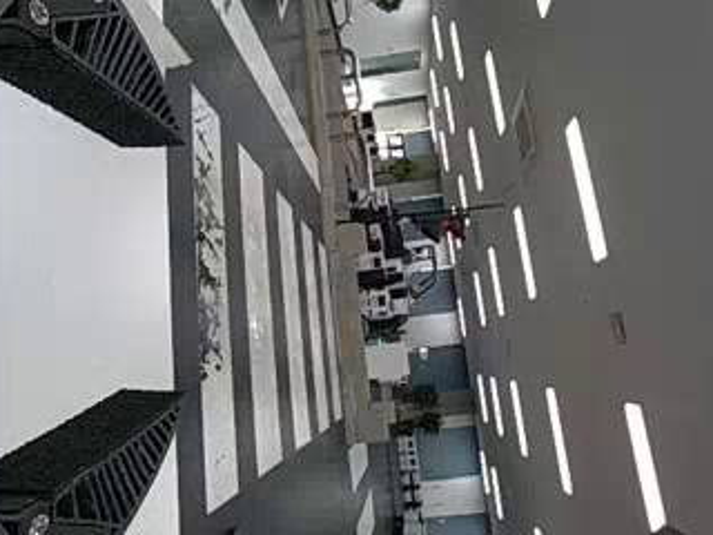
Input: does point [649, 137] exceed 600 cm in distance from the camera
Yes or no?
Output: no
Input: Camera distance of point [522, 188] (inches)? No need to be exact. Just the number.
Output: 245
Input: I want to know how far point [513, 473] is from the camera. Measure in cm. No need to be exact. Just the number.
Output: 915
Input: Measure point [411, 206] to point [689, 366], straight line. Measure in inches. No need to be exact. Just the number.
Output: 485
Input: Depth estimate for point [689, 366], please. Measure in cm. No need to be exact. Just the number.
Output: 292
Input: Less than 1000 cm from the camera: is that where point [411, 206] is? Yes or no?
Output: no
